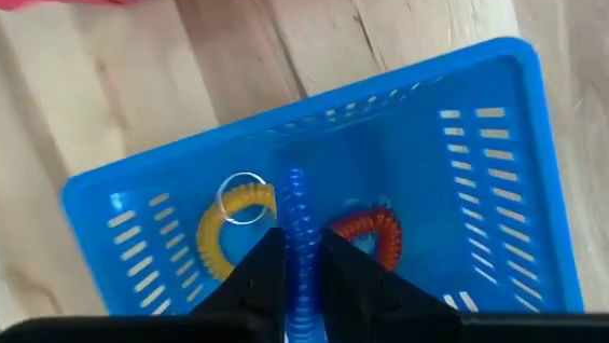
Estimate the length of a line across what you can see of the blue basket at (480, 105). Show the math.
Actual size ≈ 15.4 cm
Edges: (86, 258), (560, 171)
Apparent size = √((560 − 86)² + (258 − 171)²) = 482 px
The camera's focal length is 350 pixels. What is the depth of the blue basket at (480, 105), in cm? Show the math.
Depth = focal length × actual size / apparent size = 350 × 15.4 / 482 = 11.2 cm
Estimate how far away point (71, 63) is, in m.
0.172
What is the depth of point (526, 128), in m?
0.098
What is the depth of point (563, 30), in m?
0.138
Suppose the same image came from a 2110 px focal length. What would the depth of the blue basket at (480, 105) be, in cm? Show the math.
Depth = focal length × actual size / apparent size = 2110 × 15.4 / 482 = 67.4 cm
